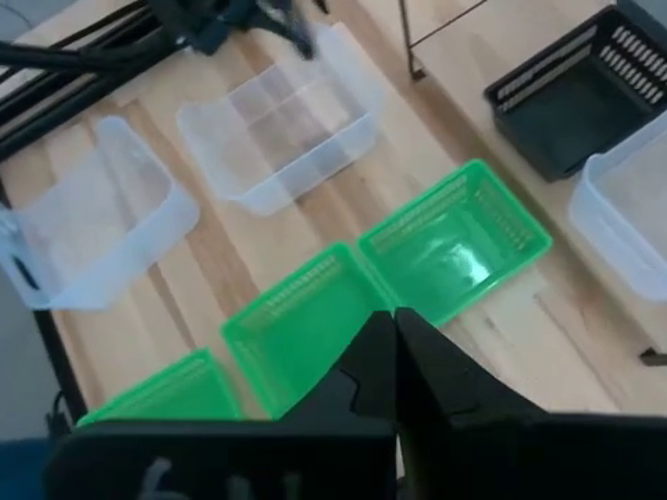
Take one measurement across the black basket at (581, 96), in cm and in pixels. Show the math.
True size ≈ 15.6 cm
Edge pixels: (513, 142), (657, 43)
Size in pixels = √((657 − 513)² + (142 − 43)²) = 175 px
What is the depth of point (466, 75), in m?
0.49
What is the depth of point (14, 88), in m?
0.65
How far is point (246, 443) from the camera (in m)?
0.03
